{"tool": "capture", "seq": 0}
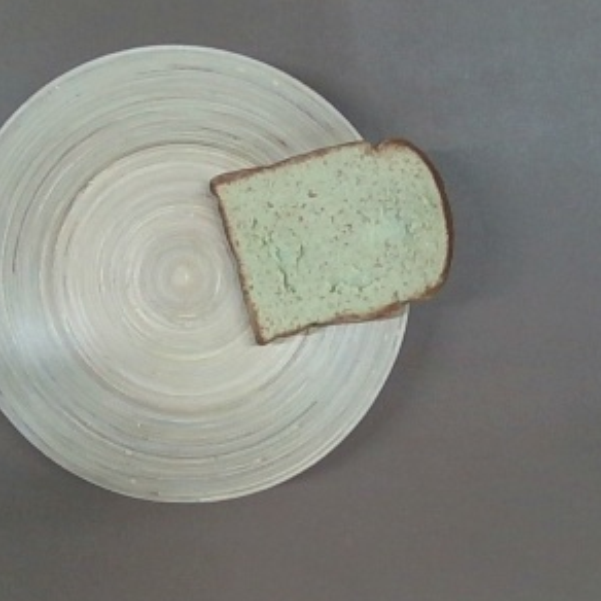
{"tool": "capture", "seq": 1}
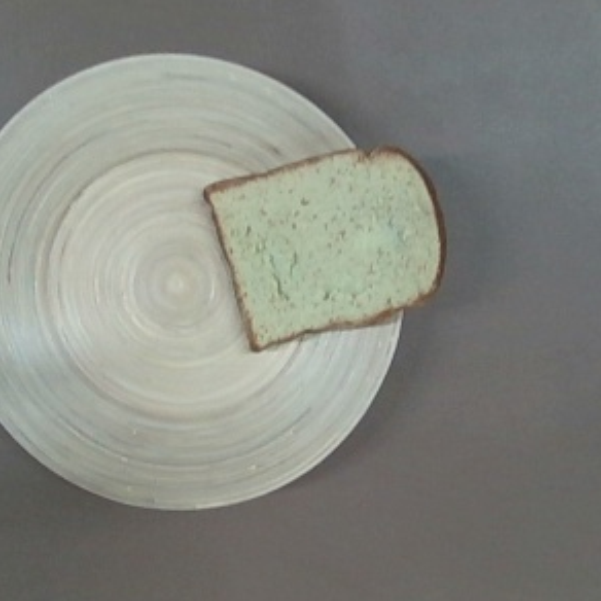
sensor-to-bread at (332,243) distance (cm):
50.2
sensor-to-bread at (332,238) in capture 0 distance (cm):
50.2
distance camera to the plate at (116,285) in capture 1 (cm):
55.5
